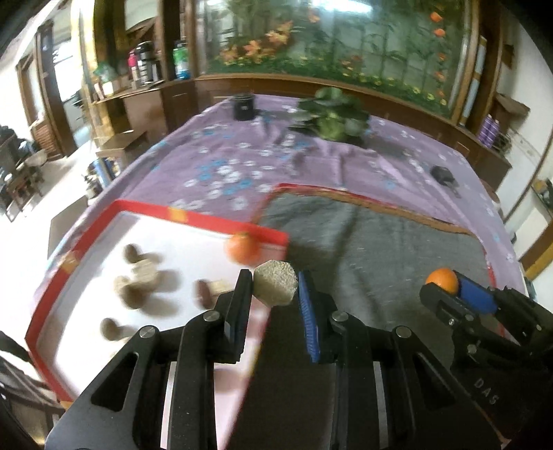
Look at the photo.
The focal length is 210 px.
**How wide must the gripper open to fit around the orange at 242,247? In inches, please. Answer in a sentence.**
The orange at 242,247 is approximately 1.4 inches in width.

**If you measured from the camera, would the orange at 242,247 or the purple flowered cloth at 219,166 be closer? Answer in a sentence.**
Of the orange at 242,247 and the purple flowered cloth at 219,166, the camera is closer to the orange.

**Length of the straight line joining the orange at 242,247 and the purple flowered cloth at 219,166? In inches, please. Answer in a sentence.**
Taking depth into account, the orange at 242,247 and the purple flowered cloth at 219,166 are 8.1 inches apart.

